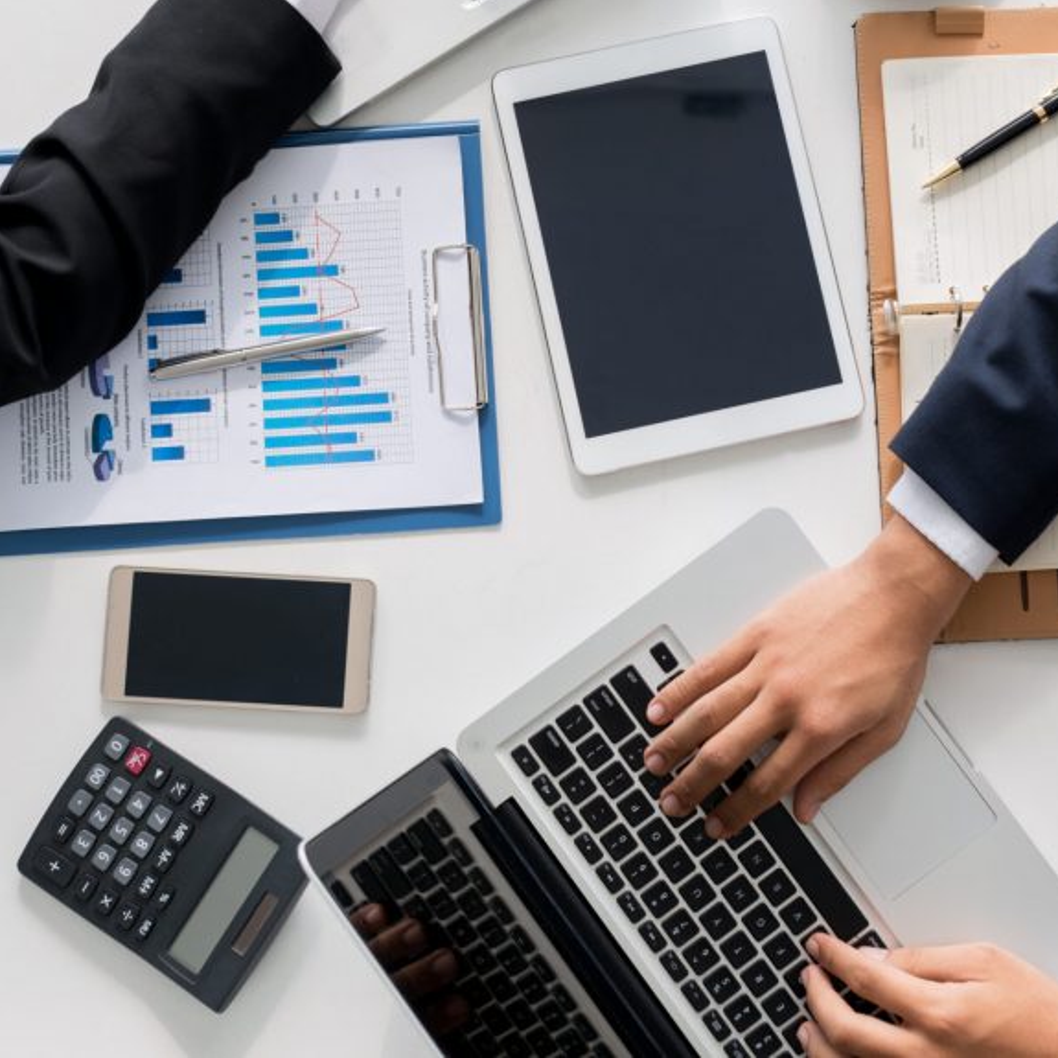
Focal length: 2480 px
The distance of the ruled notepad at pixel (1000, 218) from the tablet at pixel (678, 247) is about 0.6 feet.
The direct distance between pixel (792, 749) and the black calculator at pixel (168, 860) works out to 1.1 feet.
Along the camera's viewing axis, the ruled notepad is 4.5 feet out.
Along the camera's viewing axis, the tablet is 4.5 feet out.
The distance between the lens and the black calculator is 4.4 feet.
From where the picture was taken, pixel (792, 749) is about 4.3 feet away.
